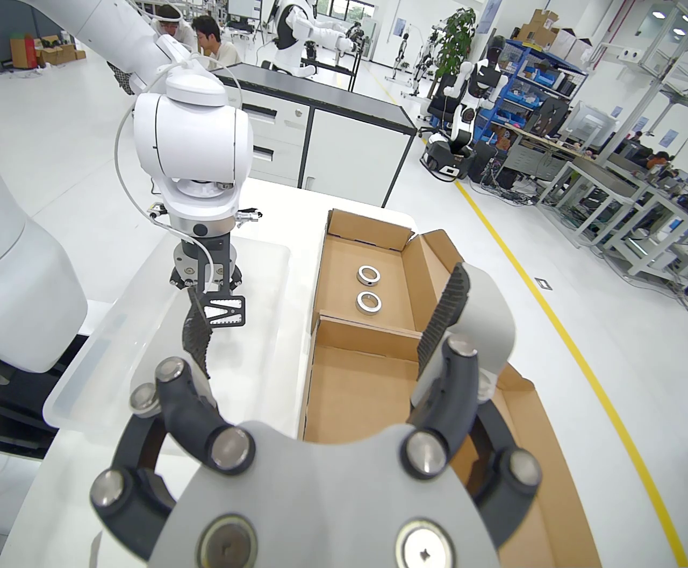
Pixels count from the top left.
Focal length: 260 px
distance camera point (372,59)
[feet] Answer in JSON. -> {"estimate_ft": 18.2}
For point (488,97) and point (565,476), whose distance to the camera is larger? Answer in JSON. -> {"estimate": "point (488,97)"}
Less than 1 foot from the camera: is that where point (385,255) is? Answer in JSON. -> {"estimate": false}
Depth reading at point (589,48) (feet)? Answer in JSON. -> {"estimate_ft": 11.5}
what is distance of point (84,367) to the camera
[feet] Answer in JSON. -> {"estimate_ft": 1.1}
